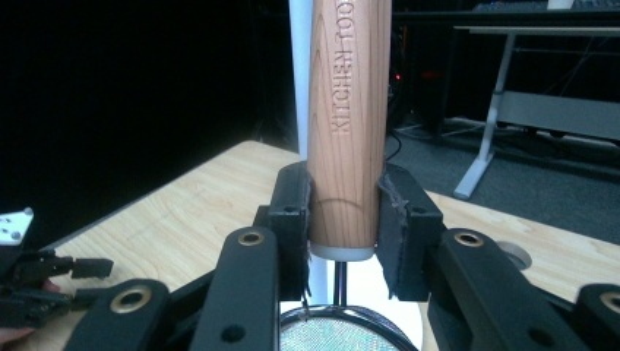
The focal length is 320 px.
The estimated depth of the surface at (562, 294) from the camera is 34.0 centimeters.
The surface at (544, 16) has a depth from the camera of 81.8 centimeters.
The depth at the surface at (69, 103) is 99.5 centimeters.
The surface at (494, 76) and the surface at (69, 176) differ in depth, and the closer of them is the surface at (69, 176).
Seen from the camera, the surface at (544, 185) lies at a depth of 144.5 centimeters.
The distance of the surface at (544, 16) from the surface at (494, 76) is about 117.3 centimeters.
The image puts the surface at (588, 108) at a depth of 127.4 centimeters.
